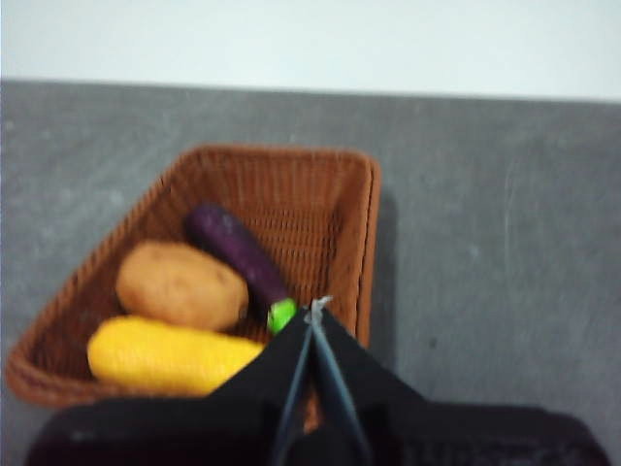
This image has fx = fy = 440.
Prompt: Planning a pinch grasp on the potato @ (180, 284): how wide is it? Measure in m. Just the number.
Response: 0.054

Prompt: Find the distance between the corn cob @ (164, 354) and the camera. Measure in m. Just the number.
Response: 0.250

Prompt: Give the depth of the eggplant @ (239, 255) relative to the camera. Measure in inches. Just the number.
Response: 12.6

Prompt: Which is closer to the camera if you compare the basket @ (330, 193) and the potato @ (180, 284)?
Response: potato

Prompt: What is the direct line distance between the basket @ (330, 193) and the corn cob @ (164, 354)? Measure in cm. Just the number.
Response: 23.5

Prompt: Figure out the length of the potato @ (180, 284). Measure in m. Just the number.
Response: 0.087

